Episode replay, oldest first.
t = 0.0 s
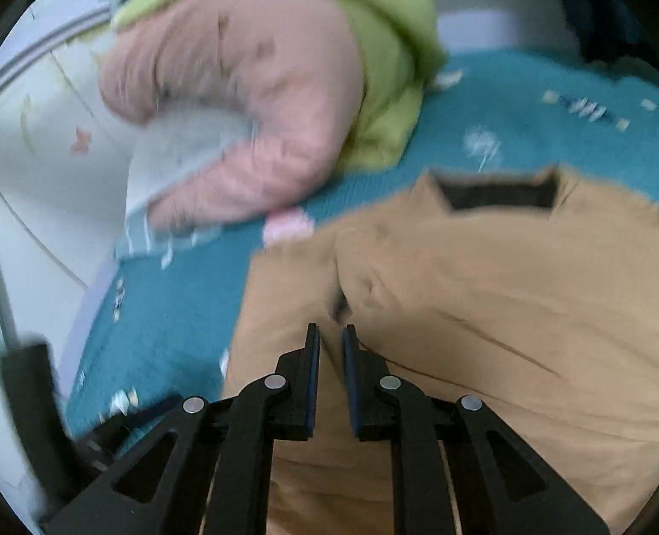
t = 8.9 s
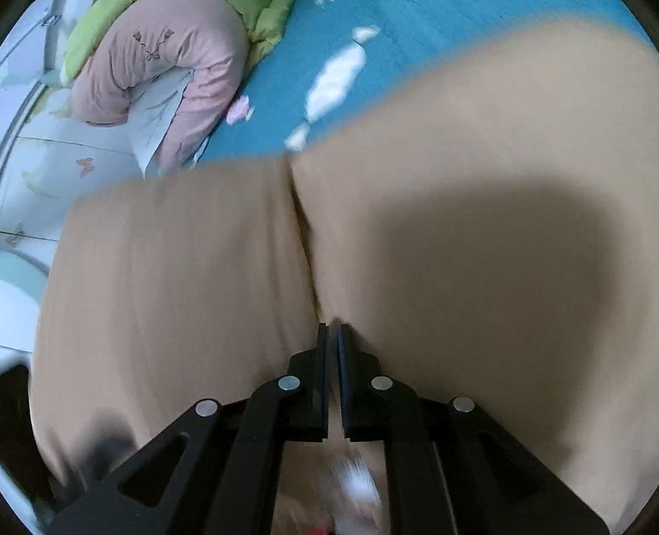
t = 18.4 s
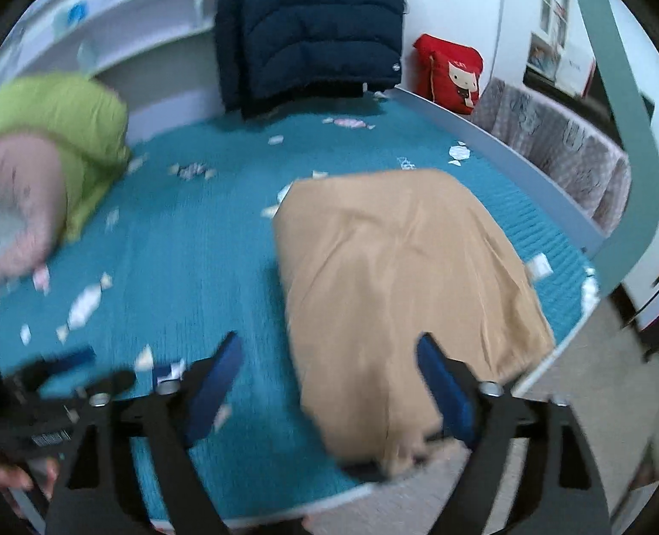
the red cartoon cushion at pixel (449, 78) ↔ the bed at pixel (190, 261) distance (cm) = 131.4
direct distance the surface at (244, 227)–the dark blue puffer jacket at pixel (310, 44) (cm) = 61.3
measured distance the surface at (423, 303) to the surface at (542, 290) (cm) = 34.8
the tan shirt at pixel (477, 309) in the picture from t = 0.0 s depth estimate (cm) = 14.3
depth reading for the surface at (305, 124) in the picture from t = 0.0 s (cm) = 26.0
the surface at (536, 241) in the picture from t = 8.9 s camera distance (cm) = 7.3
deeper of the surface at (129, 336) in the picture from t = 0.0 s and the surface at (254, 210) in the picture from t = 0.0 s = surface at (129, 336) in the picture from t = 0.0 s
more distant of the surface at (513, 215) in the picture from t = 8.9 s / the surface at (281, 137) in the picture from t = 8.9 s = surface at (281, 137) in the picture from t = 8.9 s
